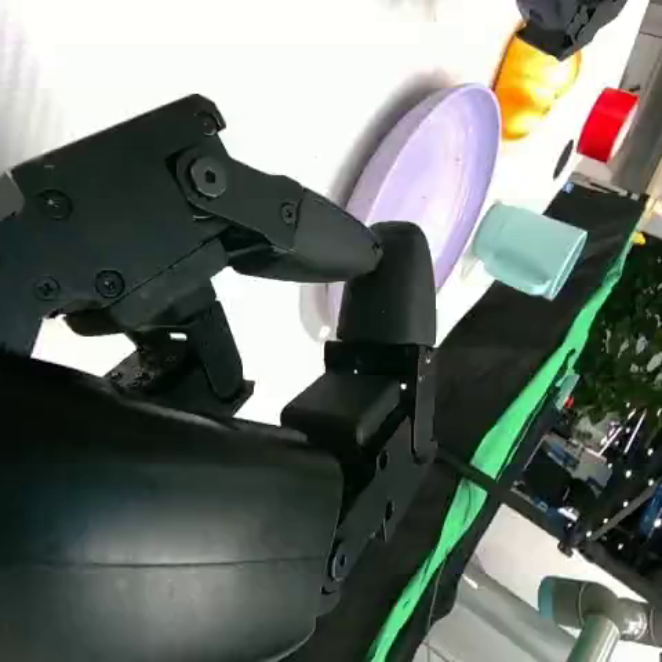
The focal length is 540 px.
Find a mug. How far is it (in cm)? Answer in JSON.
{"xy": [528, 248], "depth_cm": 53.3}
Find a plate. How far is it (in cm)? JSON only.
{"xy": [429, 166], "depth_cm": 37.6}
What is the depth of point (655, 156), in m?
2.20
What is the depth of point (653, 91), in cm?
208.5
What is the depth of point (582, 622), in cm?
126.1
